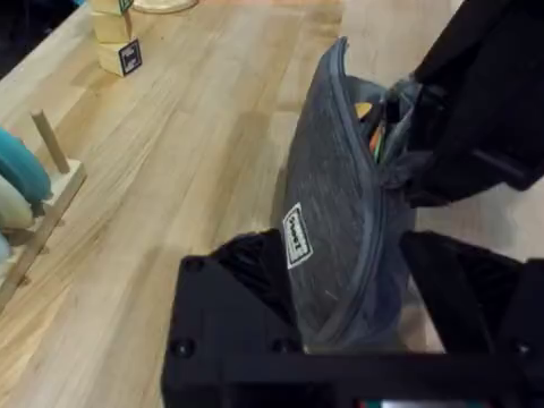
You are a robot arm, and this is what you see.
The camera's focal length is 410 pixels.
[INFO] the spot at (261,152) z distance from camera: 14.1 in
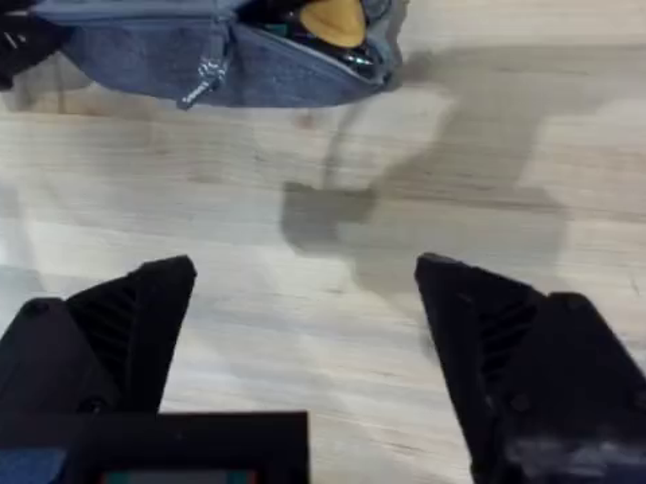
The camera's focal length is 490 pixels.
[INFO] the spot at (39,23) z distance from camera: 11.3 in
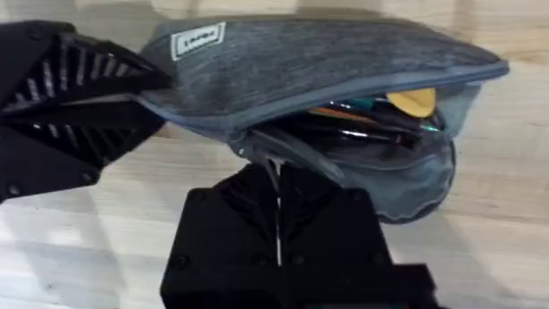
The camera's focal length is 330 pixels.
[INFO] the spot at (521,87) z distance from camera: 9.7 in
